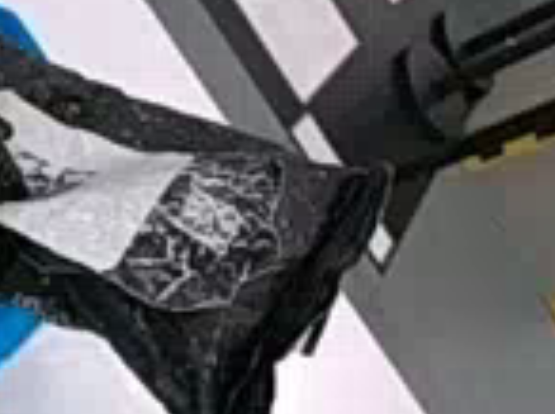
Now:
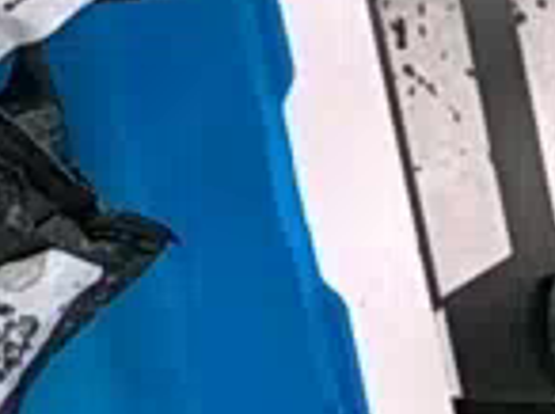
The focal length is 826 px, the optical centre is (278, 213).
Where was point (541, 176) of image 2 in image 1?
out of view
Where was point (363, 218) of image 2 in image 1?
out of view
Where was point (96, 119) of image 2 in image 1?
out of view
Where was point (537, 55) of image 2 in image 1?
out of view
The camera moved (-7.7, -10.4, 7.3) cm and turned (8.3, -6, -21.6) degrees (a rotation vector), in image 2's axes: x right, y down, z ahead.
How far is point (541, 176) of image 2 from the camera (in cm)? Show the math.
Same point in image 1: out of view, so can't triangulate
Depth ~ 245.4 cm
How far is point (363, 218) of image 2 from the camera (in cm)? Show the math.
Same point in image 1: out of view, so can't triangulate
Depth ~ 46.7 cm
